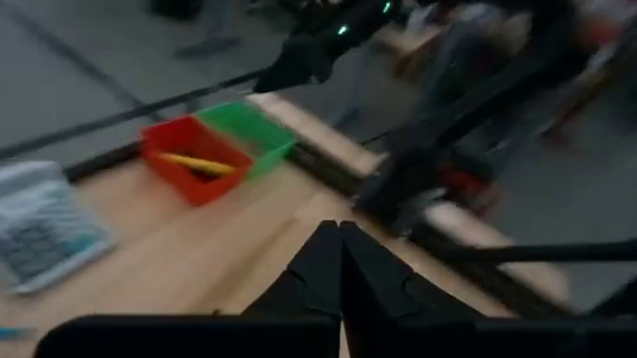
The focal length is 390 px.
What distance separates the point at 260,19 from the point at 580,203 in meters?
3.274

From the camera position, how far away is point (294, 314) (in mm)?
57

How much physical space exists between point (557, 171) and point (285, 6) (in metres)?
3.660

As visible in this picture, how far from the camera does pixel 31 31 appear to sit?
7.612 ft

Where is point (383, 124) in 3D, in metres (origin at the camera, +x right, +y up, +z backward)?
(0.479, 0.408, -2.887)

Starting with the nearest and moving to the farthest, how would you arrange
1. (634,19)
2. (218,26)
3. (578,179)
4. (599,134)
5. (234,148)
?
1. (234,148)
2. (634,19)
3. (218,26)
4. (578,179)
5. (599,134)

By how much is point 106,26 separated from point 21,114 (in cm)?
120.9

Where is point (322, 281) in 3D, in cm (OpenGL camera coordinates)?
(0.1, -1.9, -7.0)

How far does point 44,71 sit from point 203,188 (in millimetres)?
2118

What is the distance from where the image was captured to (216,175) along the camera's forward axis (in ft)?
2.055

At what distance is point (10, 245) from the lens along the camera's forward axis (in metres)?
0.418

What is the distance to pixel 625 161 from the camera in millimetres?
4219

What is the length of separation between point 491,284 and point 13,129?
2005mm

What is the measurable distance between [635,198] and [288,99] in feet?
10.721

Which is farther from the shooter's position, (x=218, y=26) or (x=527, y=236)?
(x=218, y=26)

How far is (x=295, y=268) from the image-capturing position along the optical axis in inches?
2.98

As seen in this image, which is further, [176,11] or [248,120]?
[176,11]

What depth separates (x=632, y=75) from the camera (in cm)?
472.5

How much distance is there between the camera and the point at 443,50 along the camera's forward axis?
2079 millimetres

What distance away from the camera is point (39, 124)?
175.6 centimetres

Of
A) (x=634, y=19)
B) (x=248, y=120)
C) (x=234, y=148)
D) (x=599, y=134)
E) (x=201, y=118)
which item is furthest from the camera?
(x=599, y=134)

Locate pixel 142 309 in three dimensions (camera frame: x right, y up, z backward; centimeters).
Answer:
(-20.6, -15.2, -43.9)

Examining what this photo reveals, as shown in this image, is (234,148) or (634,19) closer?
(234,148)
